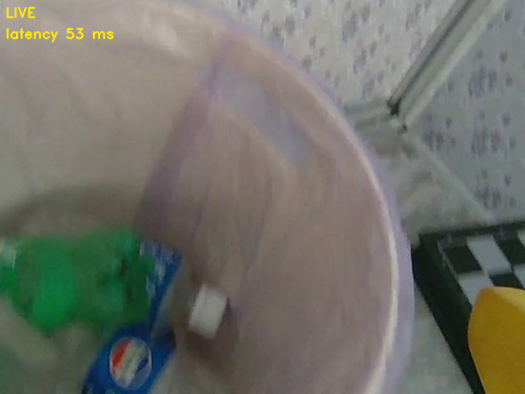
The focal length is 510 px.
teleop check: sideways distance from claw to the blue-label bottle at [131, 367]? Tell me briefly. 53 millimetres to the left, approximately.
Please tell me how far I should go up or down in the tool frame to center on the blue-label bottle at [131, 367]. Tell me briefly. Jog 208 millimetres down.
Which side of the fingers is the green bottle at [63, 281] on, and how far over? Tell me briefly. It comes to 95 millimetres to the left.
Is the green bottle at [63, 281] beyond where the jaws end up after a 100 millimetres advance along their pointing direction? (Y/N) Y.
